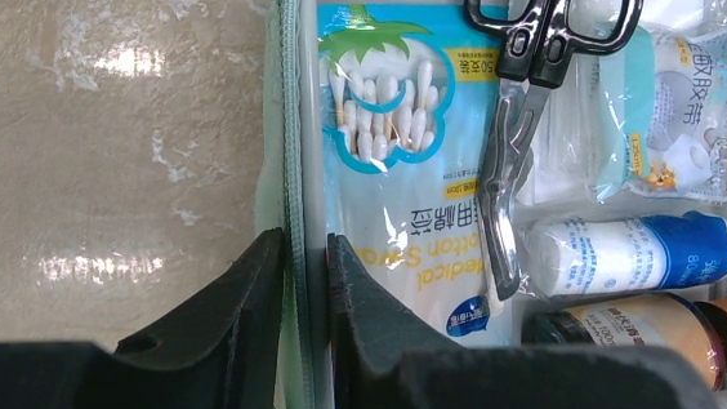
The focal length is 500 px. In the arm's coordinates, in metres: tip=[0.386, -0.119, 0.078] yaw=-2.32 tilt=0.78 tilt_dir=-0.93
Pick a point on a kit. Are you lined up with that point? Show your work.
Kit: at (499, 106)
Spot straight below the gripper: (304, 242)
Offset right in the picture ≈ 0.079 m
Offset up in the picture ≈ 0.041 m
Picture right, in the arm's axes = (cos(yaw), sin(yaw)) = (cos(-2.32), sin(-2.32)) = (-0.681, -0.732)
Picture up, in the arm's axes = (-sin(yaw), cos(yaw)) = (0.732, -0.681)
Move = offset right · picture right + offset up · picture up = 0.079 · (-0.681, -0.732) + 0.041 · (0.732, -0.681) = (-0.024, -0.086) m
New position = tip + move = (0.386, -0.119) + (-0.024, -0.086) = (0.362, -0.205) m
Length of the move = √((-0.024)² + (-0.086)²) = 0.089 m
Lined up (within 0.02 m)? 0.089 ≥ 0.02, so no
